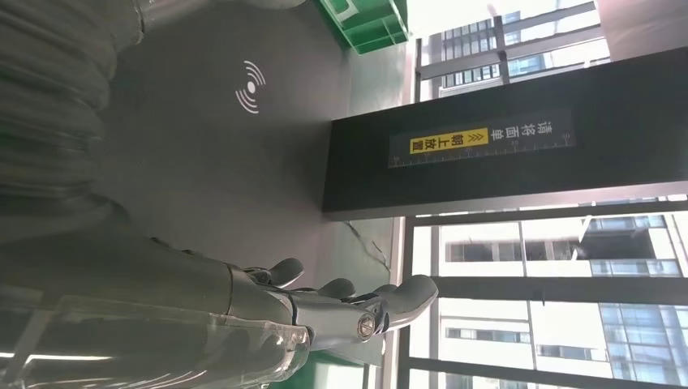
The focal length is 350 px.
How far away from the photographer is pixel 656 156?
25.5cm

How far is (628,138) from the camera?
26.7 cm

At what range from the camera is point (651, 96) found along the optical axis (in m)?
0.270

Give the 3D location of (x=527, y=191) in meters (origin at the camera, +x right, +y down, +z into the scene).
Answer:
(0.153, -0.006, 0.287)

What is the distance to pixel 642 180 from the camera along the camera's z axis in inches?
10.00

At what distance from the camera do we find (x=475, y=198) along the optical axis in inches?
12.01

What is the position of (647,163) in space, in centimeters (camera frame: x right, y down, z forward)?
(22.6, -2.7, 25.6)

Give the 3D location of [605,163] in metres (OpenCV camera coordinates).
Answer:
(0.204, -0.028, 0.269)

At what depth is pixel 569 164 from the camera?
28.0 centimetres

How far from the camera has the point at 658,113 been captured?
0.264m

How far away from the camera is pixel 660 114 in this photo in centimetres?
26.3

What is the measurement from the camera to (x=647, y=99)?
270mm
